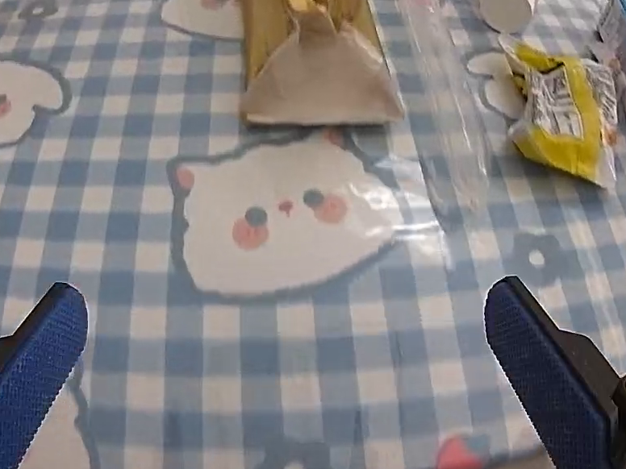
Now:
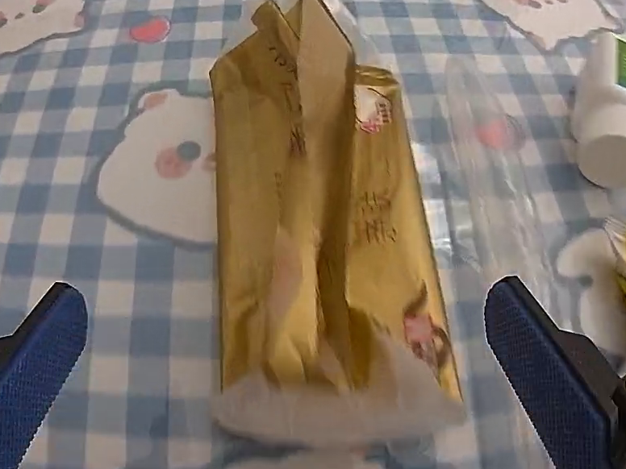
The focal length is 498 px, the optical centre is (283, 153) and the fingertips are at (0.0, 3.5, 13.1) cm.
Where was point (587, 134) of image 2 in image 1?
out of view
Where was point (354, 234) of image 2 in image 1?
[333, 24]
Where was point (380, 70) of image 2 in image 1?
out of view
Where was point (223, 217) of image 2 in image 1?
[247, 25]
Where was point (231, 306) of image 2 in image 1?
[254, 62]
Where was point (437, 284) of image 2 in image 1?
[384, 60]
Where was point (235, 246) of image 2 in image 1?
[256, 37]
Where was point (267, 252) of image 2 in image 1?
[278, 36]
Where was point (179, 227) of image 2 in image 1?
[218, 32]
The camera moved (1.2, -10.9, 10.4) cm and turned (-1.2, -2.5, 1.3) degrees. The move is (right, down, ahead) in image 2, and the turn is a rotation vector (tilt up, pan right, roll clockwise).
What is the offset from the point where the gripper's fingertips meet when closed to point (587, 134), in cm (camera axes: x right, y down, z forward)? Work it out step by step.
In image 1: out of view, so can't triangulate
Estimated depth ≈ 18.6 cm
Right of the camera ≈ 13.1 cm
Down from the camera ≈ -0.8 cm
From the fingertips = (right, down, depth) - fingertips = (13.1, -0.8, 18.6) - (0.0, 3.5, 13.1) = (13.1, -4.3, 5.5) cm
Between the fingers? no
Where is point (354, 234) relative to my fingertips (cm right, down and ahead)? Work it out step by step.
In image 1: (333, 24)
Lens distortion: small
With the camera's turn undone = (333, 24) rotated by (1.2, 2.5, -1.3) degrees = (352, 11)
Parallax in y = 11 - 234 = -223 px
Pixels from centre = 11 - 153 = -142 px
Depth = (focal length * move down - pixels from centre * move ahead) / parallax = (498 * (-10.9) - (-142) * 10.4) / (-223) = (-5428.2 - (-1476.8)) / (-223) = -3951.4 / (-223) = 17.7 cm
Right of the camera = (x - centre x) * depth / focal length = (354 - 283) * 17.7 / 498 = 2.5 cm
Down from the camera = (y - centre y) * depth / focal length = (234 - 153) * 17.7 / 498 = 2.9 cm
From the fingertips = (right, down, depth) - fingertips = (2.5, 2.9, 17.7) - (0.0, 3.5, 13.1) = (2.5, -0.6, 4.6) cm
Between the fingers? no
